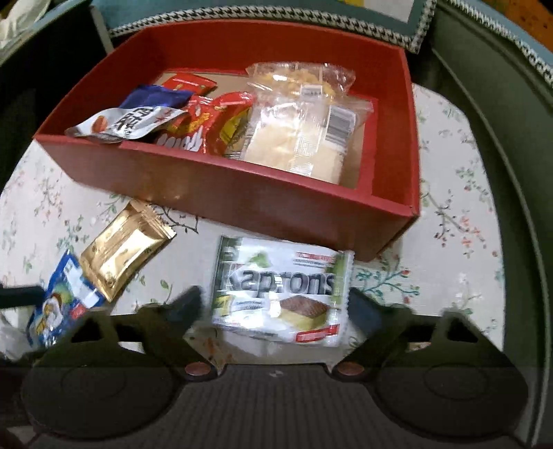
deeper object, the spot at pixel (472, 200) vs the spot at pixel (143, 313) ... the spot at pixel (472, 200)
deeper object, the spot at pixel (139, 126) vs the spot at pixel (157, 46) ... the spot at pixel (157, 46)
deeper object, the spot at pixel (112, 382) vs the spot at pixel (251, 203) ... the spot at pixel (251, 203)
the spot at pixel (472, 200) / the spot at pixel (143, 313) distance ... 10 inches
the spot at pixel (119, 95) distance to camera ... 8 inches
